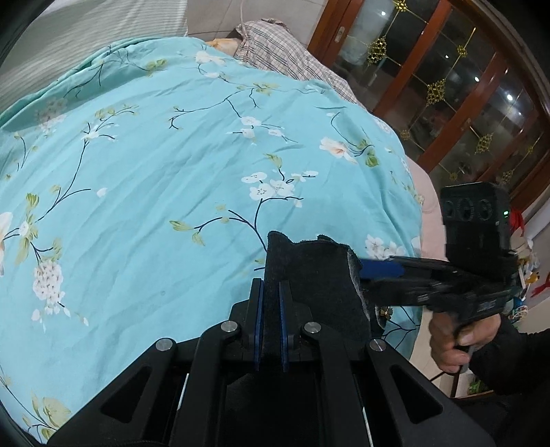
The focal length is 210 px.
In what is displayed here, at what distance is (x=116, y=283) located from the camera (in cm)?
13.4

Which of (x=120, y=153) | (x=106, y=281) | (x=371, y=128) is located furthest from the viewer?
(x=371, y=128)

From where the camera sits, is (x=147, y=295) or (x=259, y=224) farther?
(x=259, y=224)

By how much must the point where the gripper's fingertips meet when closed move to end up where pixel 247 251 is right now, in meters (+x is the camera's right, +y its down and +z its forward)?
(-0.019, -0.017, 0.047)

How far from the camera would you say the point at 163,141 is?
20.8cm

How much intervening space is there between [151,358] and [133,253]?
12.0 cm

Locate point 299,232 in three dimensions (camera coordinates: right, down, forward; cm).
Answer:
(2.8, 0.2, 20.0)

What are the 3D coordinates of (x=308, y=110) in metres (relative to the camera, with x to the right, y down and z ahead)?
(0.068, -0.216, 0.334)

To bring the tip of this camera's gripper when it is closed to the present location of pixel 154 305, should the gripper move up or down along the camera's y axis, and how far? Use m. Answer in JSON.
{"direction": "down", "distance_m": 0.022}

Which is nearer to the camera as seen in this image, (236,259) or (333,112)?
(236,259)

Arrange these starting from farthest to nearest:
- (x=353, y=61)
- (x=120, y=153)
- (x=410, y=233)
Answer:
(x=353, y=61)
(x=410, y=233)
(x=120, y=153)

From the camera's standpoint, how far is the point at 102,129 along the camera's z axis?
0.614 ft

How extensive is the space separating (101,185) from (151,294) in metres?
0.127

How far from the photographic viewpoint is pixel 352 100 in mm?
1102

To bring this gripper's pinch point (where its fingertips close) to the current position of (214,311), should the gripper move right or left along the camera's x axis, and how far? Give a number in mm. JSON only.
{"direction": "left", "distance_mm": 42}

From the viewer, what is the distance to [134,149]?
19.1 cm

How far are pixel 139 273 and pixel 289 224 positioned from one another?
0.466 ft

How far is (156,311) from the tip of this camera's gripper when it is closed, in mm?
90

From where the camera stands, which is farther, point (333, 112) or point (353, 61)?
point (353, 61)

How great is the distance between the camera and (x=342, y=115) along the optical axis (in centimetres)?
33.5

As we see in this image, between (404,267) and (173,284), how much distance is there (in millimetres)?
198

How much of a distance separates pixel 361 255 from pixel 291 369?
0.170m

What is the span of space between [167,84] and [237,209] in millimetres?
277

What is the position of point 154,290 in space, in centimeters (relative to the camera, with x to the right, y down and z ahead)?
(-9.1, 4.7, 14.3)

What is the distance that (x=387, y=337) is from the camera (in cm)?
16.8

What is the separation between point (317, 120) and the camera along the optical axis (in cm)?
32.4

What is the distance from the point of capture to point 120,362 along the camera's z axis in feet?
0.353
